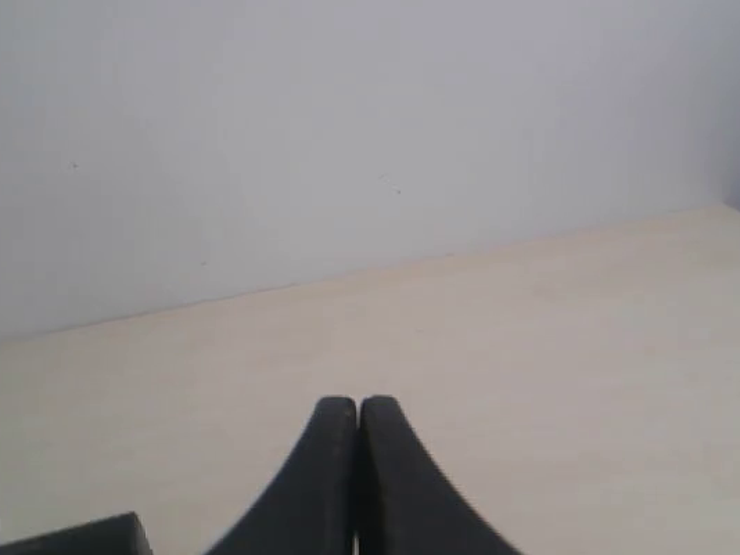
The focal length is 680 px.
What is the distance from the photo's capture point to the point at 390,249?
0.701m

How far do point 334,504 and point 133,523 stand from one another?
1.004 ft

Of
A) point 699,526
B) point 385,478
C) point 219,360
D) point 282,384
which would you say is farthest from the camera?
point 219,360

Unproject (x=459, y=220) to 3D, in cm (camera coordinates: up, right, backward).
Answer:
(5.8, 9.1, -69.3)

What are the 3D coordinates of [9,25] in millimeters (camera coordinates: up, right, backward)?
(208, -298, -557)

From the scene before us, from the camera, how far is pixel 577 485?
0.406m

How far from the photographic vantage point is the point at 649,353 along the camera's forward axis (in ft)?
1.672

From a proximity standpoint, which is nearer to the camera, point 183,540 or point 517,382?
point 183,540

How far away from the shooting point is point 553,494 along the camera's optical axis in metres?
0.402

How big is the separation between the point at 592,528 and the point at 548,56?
417mm

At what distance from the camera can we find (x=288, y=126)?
0.627 meters

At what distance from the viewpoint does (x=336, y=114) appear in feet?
2.055

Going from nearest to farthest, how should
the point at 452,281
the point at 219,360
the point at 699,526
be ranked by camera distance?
the point at 699,526
the point at 219,360
the point at 452,281

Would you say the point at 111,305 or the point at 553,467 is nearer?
the point at 553,467

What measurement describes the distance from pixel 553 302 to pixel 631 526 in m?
0.251

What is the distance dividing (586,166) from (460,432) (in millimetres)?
341

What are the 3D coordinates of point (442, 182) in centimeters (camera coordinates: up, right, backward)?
(9.4, 7.2, -67.1)

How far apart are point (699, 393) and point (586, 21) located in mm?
339

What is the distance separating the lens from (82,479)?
0.482 m

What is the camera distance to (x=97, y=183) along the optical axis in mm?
634

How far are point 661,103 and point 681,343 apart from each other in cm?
26.1

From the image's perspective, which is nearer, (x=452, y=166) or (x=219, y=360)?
(x=219, y=360)

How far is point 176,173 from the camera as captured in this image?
2.094 ft
